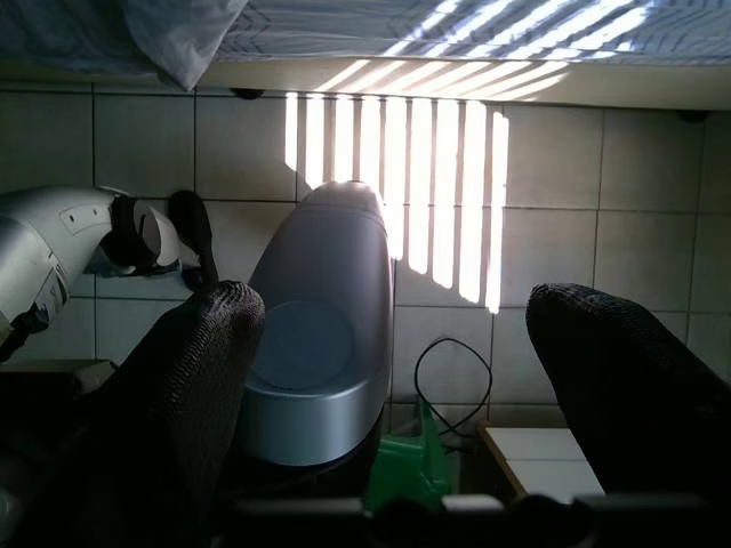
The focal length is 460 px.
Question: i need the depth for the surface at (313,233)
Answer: 25.2 cm

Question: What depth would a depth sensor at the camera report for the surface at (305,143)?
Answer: 82.6 cm

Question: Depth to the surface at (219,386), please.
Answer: 7.9 cm

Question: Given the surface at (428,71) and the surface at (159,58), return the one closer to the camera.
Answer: the surface at (159,58)

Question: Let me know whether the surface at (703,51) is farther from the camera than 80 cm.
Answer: no

